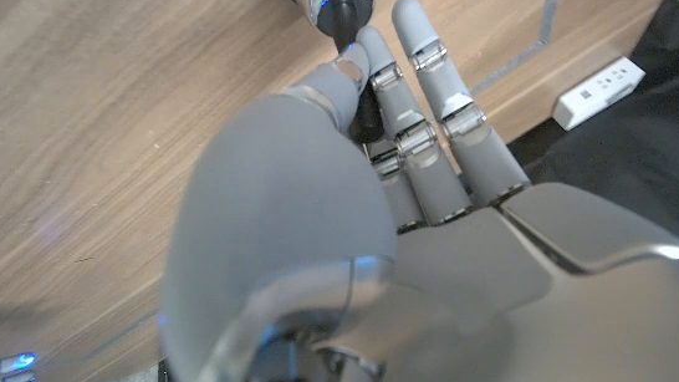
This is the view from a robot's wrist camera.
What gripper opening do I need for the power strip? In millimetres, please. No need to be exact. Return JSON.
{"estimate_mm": 66}
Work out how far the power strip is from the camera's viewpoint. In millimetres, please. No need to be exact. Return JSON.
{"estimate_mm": 538}
